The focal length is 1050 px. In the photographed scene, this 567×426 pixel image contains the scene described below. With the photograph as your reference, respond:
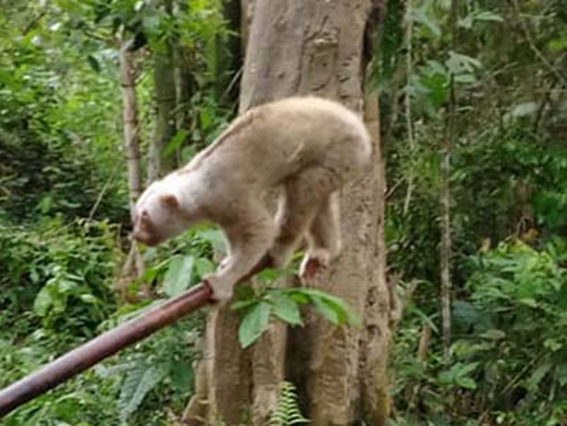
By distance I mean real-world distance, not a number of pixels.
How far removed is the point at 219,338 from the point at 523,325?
2.59 meters

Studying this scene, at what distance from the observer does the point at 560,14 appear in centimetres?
742

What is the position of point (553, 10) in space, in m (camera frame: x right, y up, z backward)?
(1.85, 1.39, -7.42)

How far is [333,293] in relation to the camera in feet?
15.1

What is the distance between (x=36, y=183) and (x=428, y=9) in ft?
10.9

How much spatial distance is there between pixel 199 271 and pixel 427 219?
3475 millimetres

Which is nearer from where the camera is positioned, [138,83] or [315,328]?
[315,328]

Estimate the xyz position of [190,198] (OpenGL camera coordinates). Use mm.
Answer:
(-311, 50, -3521)

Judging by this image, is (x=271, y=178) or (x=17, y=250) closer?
(x=271, y=178)

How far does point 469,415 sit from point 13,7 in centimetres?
482

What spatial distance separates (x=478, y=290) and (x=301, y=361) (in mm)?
2251

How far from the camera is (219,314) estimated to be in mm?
4381

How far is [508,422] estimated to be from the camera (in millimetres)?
6298

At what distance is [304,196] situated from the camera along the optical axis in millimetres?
3691

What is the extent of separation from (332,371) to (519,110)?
335cm

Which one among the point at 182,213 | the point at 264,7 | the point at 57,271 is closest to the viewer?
the point at 182,213

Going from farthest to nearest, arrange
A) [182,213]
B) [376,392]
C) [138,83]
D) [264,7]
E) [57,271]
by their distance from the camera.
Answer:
1. [138,83]
2. [57,271]
3. [376,392]
4. [264,7]
5. [182,213]

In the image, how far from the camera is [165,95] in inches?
275

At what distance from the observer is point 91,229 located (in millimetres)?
7532

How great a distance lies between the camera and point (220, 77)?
654cm

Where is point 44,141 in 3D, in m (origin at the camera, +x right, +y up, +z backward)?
(-1.89, 0.57, -8.24)

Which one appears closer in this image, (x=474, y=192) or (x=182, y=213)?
(x=182, y=213)

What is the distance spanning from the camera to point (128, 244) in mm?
7624
